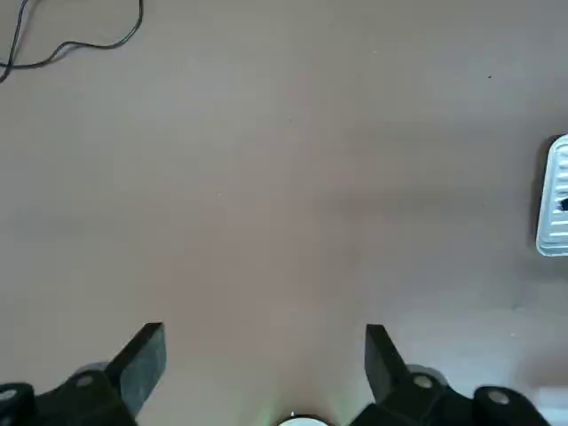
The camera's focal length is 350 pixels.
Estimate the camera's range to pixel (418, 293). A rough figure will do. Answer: 61 cm
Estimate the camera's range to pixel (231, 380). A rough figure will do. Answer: 69 cm
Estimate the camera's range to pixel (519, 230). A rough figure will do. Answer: 57 cm
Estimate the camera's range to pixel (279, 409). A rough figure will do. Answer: 71 cm
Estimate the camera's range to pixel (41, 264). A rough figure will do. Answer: 64 cm
